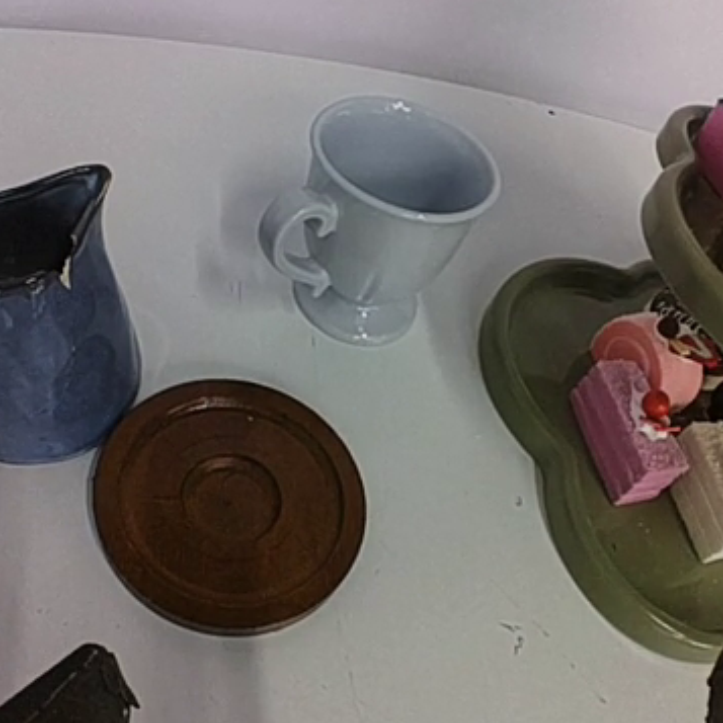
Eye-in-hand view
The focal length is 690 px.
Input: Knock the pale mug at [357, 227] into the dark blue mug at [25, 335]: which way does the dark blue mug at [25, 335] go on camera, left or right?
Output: left
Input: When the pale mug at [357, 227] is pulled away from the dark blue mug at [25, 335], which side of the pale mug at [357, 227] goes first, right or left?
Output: right
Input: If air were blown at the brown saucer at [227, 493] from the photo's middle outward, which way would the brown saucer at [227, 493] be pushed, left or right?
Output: left
